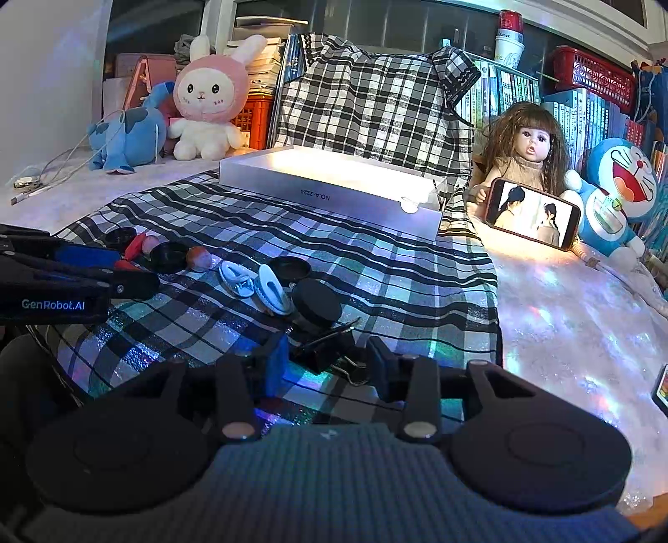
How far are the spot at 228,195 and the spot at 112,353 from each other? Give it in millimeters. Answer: 276 mm.
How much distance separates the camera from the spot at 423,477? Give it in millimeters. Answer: 42 mm.
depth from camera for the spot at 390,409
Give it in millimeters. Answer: 139 mm.
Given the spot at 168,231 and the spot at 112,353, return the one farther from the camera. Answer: The spot at 168,231.
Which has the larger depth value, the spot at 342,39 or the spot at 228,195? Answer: The spot at 342,39.
